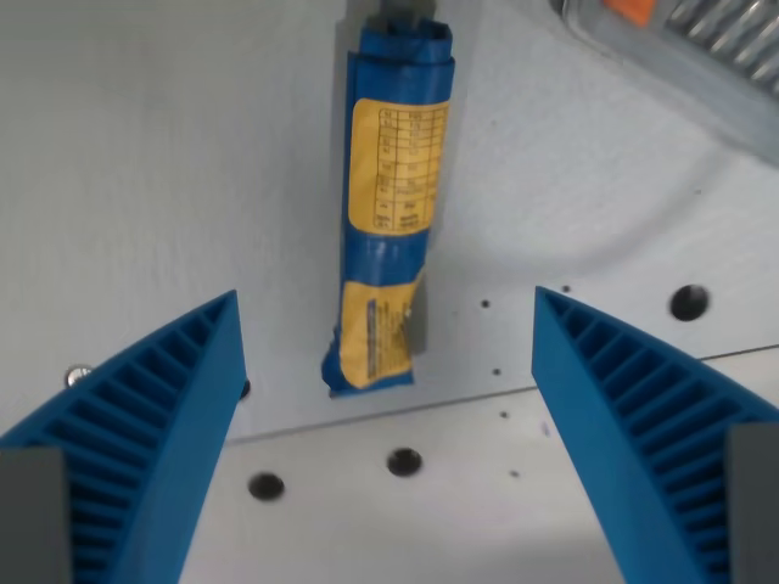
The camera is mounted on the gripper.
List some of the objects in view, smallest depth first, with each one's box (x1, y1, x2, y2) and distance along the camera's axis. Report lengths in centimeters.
1. blue rolled plastic pouch: [321, 19, 454, 397], 24.9 cm
2. clear plastic case: [551, 0, 779, 165], 27.3 cm

